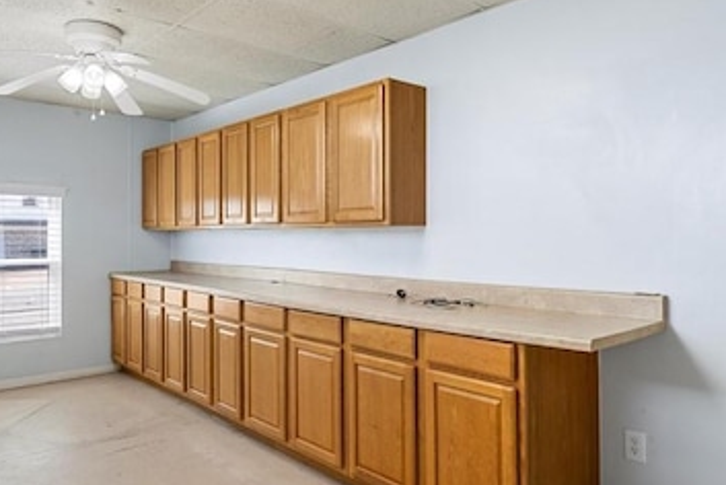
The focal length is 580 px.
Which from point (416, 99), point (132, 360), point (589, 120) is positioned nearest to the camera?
point (589, 120)

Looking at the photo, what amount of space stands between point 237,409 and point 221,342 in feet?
1.49

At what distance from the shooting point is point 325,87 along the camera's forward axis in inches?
155

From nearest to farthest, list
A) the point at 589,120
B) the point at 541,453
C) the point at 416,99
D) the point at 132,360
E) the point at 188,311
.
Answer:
the point at 541,453 < the point at 589,120 < the point at 416,99 < the point at 188,311 < the point at 132,360

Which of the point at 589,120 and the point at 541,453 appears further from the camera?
the point at 589,120

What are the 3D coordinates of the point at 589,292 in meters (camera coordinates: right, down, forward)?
(0.98, 0.22, 2.62)

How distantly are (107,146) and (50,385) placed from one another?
2.18 m

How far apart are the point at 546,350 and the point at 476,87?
1470mm

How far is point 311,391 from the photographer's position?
10.00 ft

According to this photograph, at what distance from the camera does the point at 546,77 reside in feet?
9.12

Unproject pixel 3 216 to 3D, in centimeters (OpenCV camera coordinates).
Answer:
(-304, -22, 462)

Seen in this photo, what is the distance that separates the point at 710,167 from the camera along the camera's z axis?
2316mm

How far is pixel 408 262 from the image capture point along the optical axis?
11.2 ft

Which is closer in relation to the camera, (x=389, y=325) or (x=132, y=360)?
(x=389, y=325)

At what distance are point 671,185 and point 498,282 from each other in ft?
2.91

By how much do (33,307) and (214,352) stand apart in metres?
2.10

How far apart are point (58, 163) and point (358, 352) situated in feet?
11.9

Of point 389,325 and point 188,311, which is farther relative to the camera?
point 188,311

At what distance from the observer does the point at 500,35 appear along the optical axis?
2944 millimetres

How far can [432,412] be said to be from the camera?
247cm

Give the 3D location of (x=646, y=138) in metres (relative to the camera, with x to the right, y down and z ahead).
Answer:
(1.16, -0.43, 2.48)

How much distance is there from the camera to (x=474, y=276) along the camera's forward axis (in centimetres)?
306

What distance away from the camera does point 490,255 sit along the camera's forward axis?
9.81 feet
